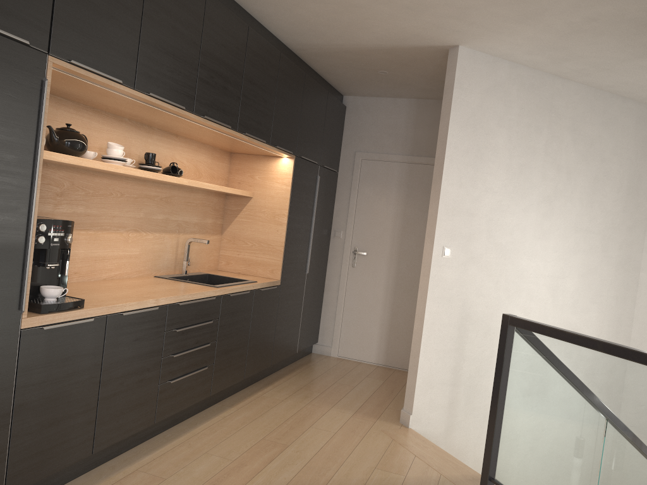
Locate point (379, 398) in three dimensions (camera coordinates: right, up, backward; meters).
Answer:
(0.46, -1.27, -4.59)

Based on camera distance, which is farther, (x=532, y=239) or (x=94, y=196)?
(x=532, y=239)

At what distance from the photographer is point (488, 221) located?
411 cm

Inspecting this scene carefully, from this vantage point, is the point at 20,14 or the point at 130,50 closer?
the point at 20,14

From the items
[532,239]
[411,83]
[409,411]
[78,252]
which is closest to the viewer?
[78,252]

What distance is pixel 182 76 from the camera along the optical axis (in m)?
3.04

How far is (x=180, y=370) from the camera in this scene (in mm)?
3392

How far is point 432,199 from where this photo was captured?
3976mm

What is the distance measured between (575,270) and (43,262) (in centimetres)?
390

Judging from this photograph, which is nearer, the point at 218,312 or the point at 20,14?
the point at 20,14

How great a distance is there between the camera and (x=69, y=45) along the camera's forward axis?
2281 millimetres

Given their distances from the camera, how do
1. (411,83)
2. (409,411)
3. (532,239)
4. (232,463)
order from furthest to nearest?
(411,83) → (532,239) → (409,411) → (232,463)

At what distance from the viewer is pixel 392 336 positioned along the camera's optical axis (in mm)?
5626

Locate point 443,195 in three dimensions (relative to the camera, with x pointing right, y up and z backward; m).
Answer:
(0.84, 0.33, -3.92)

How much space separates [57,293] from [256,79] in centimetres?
206

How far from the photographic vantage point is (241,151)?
15.2ft

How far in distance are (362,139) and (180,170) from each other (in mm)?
2406

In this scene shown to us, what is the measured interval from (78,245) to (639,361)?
9.66 feet

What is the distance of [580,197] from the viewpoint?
4.51 meters

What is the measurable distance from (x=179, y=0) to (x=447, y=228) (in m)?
2.25

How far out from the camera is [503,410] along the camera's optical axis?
3.00 meters

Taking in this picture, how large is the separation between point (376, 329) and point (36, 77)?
417cm

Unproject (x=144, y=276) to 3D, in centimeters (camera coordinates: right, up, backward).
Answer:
(-125, -24, -391)
